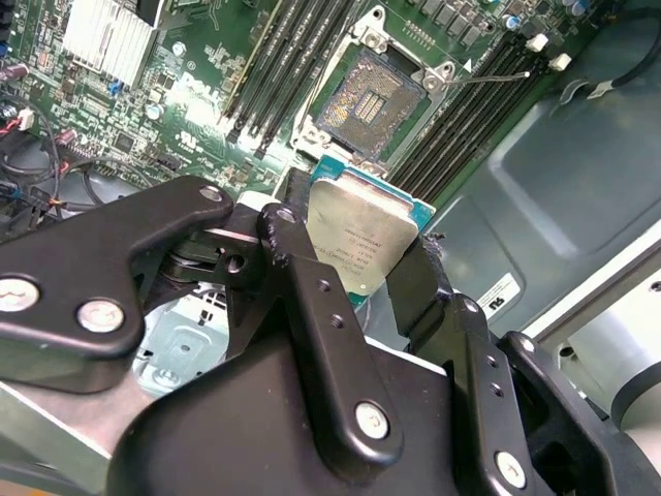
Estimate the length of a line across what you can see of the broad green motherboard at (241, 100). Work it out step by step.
Physical size ≈ 33.6 cm
Endpoints: (31, 100), (534, 100)
Size in the image = 534 − 31 = 503 px
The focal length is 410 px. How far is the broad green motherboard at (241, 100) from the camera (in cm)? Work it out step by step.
Depth = focal length × physical size / size in the image = 410 × 33.6 / 503 = 27.4 cm
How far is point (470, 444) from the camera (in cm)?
7.0
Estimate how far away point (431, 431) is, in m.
0.07
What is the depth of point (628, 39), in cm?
22.5
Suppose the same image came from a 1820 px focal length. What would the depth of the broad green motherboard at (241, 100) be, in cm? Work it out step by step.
Depth = focal length × physical size / size in the image = 1820 × 33.6 / 503 = 121.6 cm
